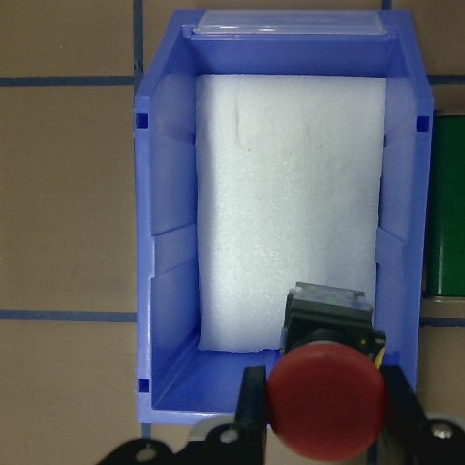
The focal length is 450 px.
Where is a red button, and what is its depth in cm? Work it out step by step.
Position in the image: (325, 387)
Opposite edges: (269, 402), (384, 402)
Size in the image = 384 − 269 = 115 px
Physical size ≈ 3.6 cm
Depth = focal length × physical size ÷ size in the image = 450 × 3.6 ÷ 115 = 14.1 cm
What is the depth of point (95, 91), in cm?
44.2
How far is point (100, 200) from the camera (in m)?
0.453
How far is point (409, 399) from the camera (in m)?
0.132
